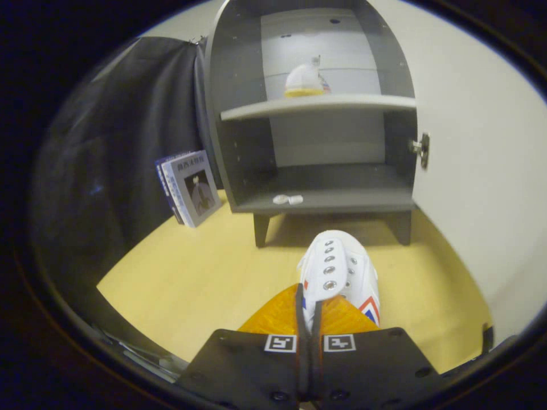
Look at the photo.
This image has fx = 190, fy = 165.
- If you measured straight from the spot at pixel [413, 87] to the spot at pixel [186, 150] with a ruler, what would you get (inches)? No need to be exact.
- 37 in
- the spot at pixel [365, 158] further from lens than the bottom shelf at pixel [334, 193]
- yep
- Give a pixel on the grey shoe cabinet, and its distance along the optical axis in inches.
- [317, 113], 19 in
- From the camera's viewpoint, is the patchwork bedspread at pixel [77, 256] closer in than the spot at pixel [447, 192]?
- can't see any patchwork bedspread
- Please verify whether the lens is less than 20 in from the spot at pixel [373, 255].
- yep
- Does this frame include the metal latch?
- yep
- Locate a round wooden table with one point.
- no round wooden table visible
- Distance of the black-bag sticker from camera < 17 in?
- can't see any black-bag sticker
